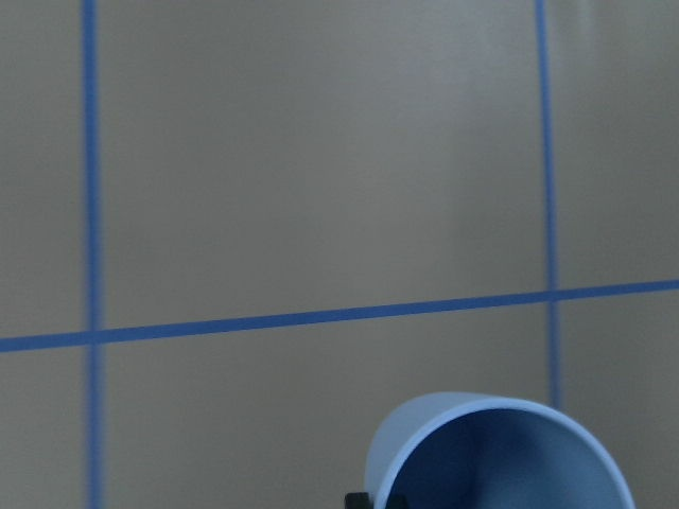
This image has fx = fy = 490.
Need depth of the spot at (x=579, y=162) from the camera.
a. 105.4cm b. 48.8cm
b
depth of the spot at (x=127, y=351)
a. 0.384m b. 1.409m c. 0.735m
a
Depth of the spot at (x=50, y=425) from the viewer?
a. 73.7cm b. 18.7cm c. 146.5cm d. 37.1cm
d
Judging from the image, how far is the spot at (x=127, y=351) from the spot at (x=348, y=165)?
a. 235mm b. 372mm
a
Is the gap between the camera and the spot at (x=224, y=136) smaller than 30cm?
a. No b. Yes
a
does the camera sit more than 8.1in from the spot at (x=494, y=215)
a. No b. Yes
b
